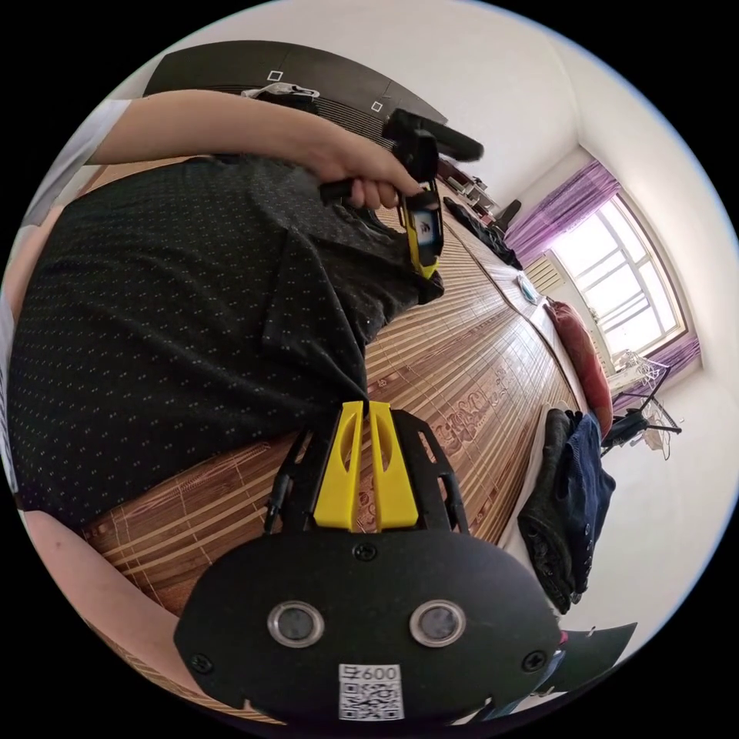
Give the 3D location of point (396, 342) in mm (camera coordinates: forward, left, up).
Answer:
(299, -37, 51)

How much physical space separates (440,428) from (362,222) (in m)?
0.41

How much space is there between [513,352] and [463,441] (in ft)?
0.98

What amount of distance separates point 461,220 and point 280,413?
1.15 meters

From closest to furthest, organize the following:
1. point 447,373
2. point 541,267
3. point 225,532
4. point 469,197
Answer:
point 225,532
point 447,373
point 469,197
point 541,267

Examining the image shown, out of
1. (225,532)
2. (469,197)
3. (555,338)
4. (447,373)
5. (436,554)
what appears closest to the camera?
(436,554)

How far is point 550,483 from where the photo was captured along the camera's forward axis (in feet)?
0.72

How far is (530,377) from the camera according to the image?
415mm

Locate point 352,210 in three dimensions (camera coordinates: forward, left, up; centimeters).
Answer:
(37.9, 3.7, 35.8)

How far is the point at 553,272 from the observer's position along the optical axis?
2.68 m

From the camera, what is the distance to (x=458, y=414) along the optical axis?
0.861 ft

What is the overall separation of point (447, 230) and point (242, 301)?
28.67 inches

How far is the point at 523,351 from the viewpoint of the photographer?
448 mm

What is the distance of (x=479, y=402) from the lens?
291mm

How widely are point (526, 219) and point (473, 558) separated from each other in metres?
4.56

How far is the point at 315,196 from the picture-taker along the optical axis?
35.0cm

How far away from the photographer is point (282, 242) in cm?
25.2

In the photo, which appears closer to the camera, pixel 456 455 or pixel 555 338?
pixel 456 455

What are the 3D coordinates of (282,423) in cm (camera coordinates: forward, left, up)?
(17.2, 7.4, -3.6)

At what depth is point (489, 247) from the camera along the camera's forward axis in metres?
0.91

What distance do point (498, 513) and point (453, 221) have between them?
1.01m

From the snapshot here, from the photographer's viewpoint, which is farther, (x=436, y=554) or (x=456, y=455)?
(x=456, y=455)
